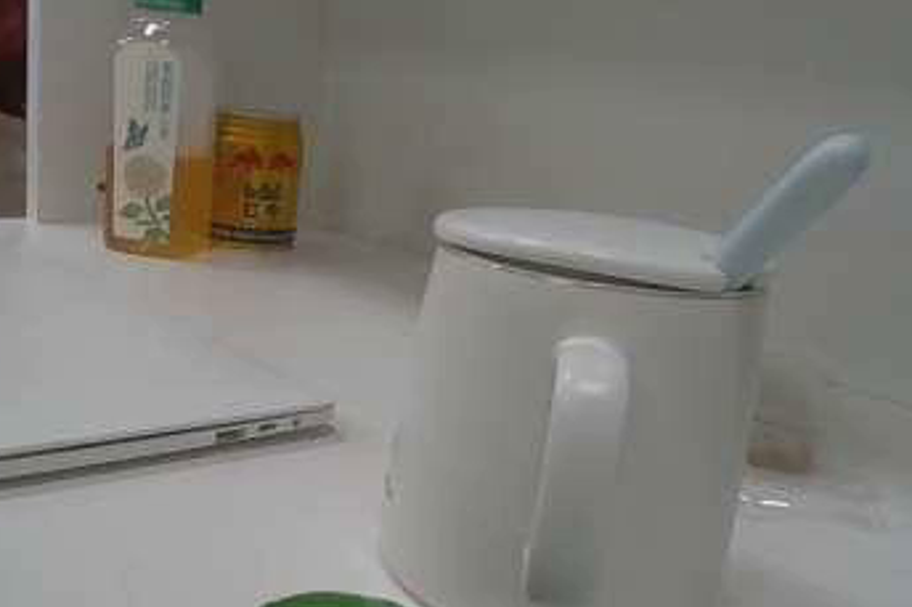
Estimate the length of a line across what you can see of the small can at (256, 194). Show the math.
Physical size ~ 8.5 cm
Edge pixels: (255, 243), (259, 113)
Size in the image = sqrt((259 - 255)**2 + (243 - 113)**2) = 130 px
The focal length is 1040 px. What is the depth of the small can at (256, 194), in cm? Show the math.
Distance = focal length * physical size / size in the image = 1040 * 8.5 / 130 = 68.0 cm
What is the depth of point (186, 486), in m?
0.325
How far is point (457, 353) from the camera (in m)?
0.245
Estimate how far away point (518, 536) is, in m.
0.243
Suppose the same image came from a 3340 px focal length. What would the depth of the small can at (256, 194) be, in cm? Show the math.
Distance = focal length * physical size / size in the image = 3340 * 8.5 / 130 = 218.4 cm
